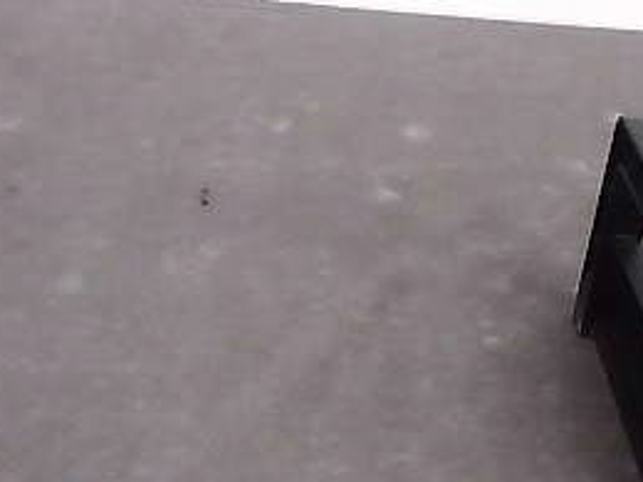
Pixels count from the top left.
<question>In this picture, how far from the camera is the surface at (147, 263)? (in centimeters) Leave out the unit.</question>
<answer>42.3</answer>
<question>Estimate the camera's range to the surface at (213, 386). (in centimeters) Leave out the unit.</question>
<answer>35.7</answer>
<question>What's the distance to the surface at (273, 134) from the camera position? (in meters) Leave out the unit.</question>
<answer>0.540</answer>
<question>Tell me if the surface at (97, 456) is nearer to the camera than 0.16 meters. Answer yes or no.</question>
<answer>no</answer>
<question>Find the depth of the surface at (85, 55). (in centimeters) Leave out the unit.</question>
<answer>61.8</answer>
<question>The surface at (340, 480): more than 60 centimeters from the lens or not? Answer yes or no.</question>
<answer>no</answer>
